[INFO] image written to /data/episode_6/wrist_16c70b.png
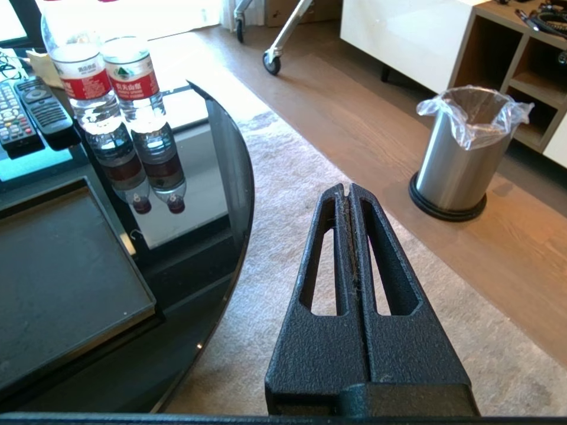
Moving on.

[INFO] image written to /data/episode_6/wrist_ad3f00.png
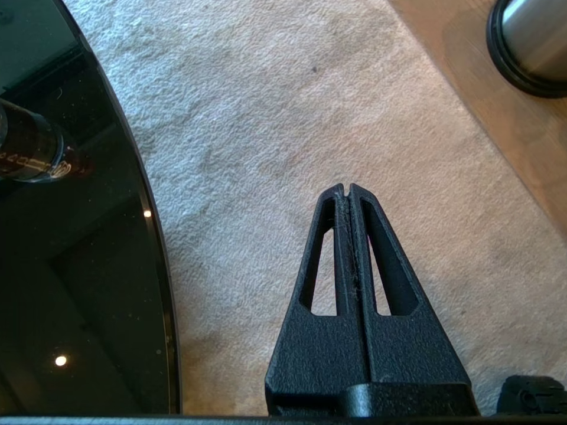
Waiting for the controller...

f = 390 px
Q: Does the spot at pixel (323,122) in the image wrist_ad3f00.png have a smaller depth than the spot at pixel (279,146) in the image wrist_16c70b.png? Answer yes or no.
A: Yes
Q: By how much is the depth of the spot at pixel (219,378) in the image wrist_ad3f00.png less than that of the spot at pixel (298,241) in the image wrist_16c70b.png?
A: 39.1 centimetres
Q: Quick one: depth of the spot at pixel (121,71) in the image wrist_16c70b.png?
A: 54.6 centimetres
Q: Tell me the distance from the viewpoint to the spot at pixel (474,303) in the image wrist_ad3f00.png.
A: 63.4 centimetres
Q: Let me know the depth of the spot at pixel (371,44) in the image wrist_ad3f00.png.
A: 69.6 centimetres
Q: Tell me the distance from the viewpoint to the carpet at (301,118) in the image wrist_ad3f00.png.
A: 69.1 centimetres
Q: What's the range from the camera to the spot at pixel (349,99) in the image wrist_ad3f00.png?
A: 68.8 centimetres
